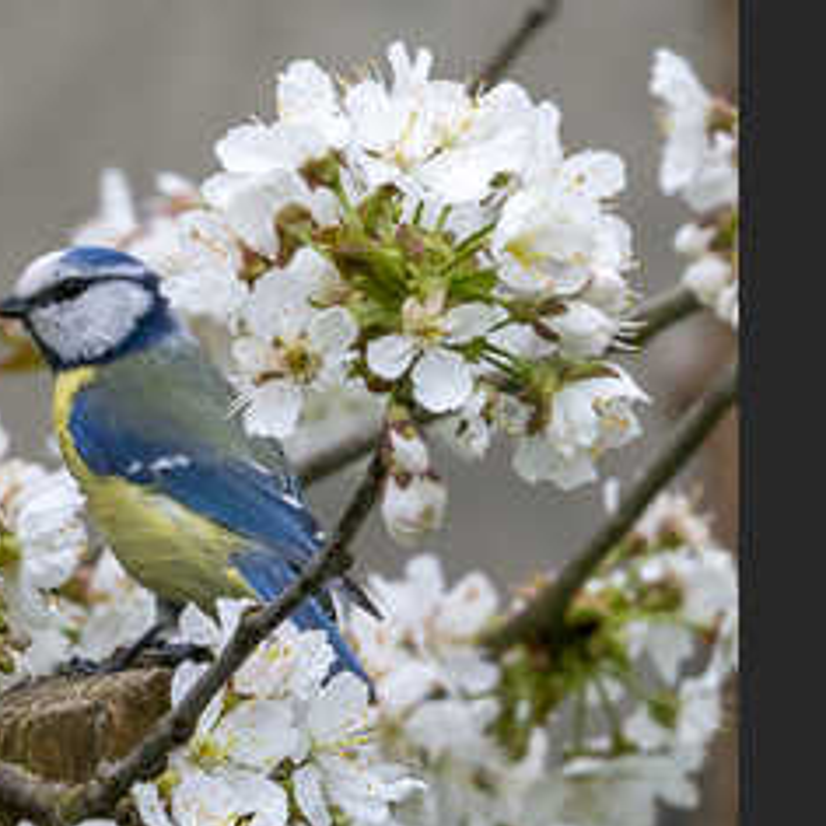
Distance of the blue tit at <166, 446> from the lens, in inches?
27.7 inches
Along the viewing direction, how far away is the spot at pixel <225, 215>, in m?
0.542 meters
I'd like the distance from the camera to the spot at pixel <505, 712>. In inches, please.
28.6 inches
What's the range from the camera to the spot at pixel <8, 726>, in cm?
58.1 centimeters
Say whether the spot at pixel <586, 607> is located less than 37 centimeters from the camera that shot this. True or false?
false
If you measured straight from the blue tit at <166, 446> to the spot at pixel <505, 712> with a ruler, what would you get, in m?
0.093 meters
